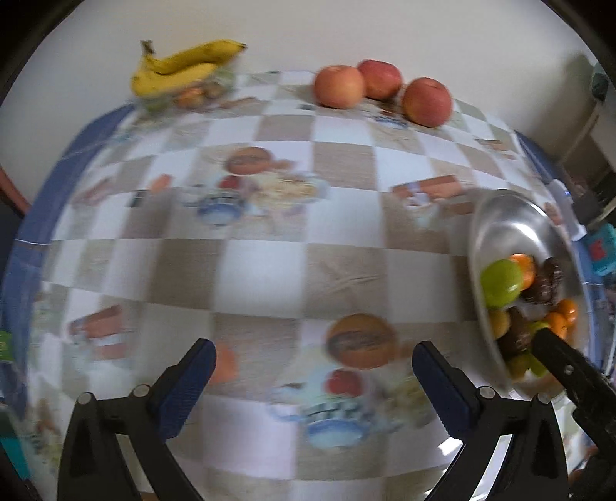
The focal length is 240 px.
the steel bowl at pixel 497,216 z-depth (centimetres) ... 19.6
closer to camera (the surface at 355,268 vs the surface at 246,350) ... surface at 246,350
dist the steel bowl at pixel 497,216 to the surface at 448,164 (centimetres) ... 8.4
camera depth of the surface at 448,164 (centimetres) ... 22.6
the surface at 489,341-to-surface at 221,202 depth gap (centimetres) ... 7.3
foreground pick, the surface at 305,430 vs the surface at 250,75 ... surface at 305,430
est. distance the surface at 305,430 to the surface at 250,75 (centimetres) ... 52.0
